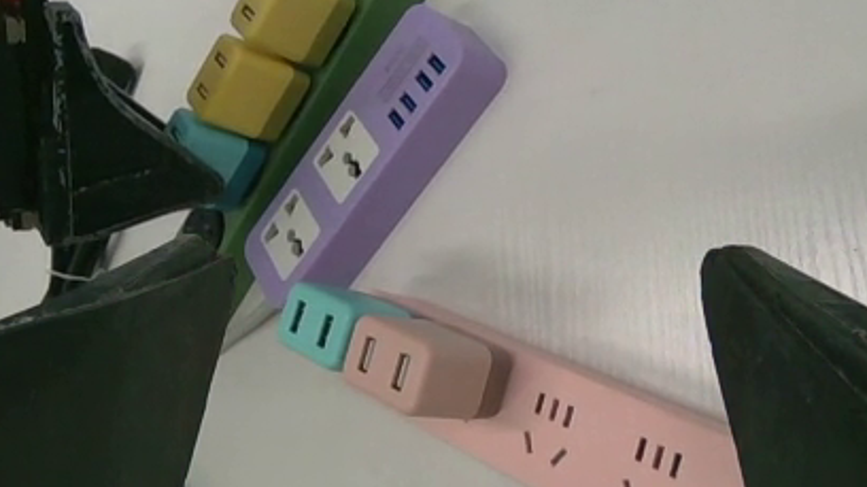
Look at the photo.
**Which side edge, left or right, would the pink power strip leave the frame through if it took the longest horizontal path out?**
left

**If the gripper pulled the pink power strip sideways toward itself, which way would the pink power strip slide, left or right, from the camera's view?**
left

